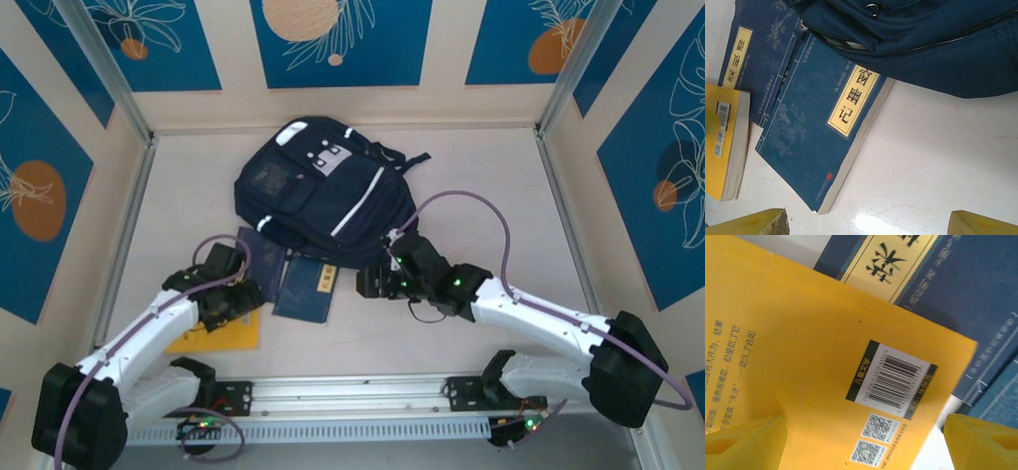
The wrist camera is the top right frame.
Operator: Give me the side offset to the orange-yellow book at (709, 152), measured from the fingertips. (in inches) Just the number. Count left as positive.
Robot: +8.5
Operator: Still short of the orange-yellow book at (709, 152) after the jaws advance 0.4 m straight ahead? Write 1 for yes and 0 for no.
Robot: 0
